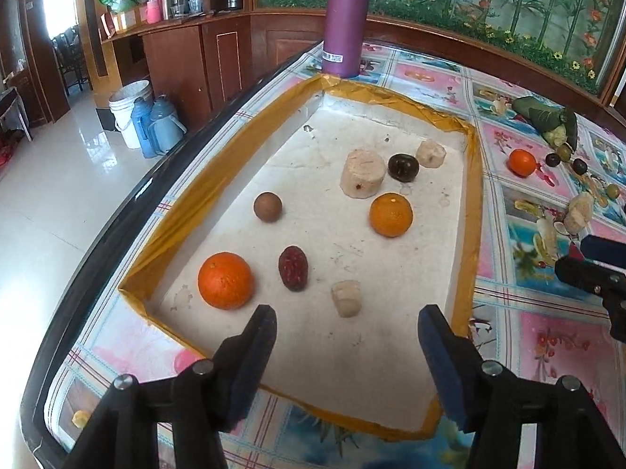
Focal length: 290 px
how long the dark red date in real life
I need it in inches.
Answer:
roughly 1.2 inches
Does this frame include the small pale chunk? Yes or no?
Answer:
yes
How far away does the dark plum at (401, 166) sit from the point where this was shot in inches?
Answer:
roughly 9.7 inches
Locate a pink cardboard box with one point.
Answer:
I can't find the pink cardboard box in this picture.
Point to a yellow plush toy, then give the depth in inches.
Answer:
I'd need a view that shows the yellow plush toy, and this one doesn't.
